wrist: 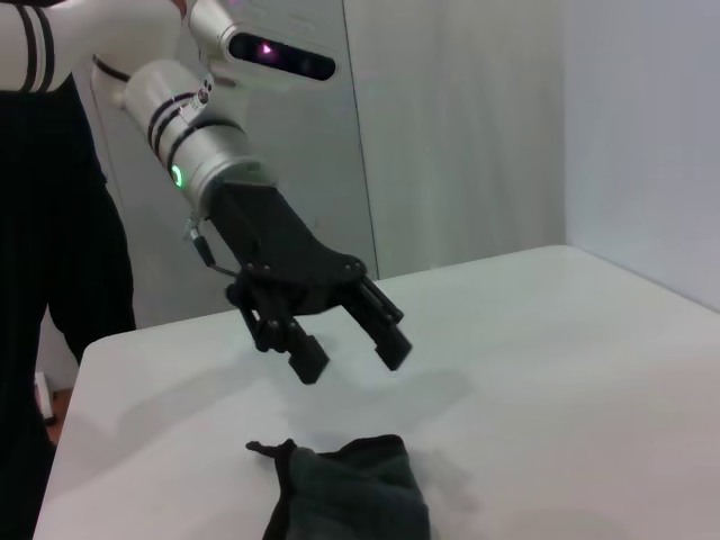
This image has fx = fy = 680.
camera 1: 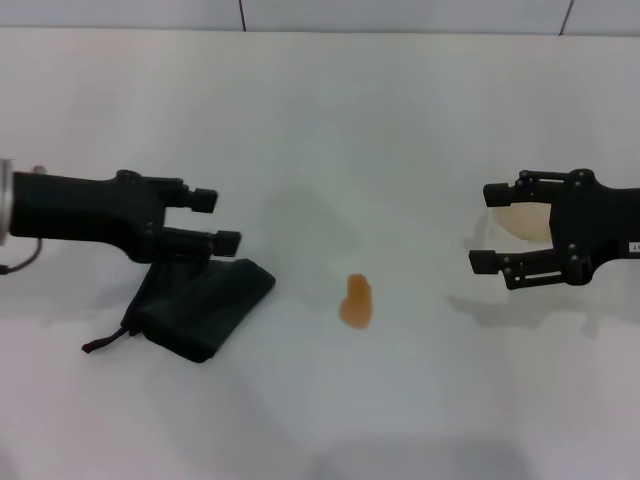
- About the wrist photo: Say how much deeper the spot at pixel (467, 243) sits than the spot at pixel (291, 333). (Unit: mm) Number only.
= 1135
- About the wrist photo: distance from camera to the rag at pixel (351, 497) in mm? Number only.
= 416
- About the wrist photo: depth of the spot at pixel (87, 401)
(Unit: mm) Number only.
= 607
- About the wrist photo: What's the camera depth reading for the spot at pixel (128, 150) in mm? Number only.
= 1937
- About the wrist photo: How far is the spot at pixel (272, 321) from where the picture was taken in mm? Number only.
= 399
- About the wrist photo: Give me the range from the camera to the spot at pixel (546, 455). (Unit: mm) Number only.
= 472
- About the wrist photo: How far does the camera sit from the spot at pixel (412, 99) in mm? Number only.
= 1676
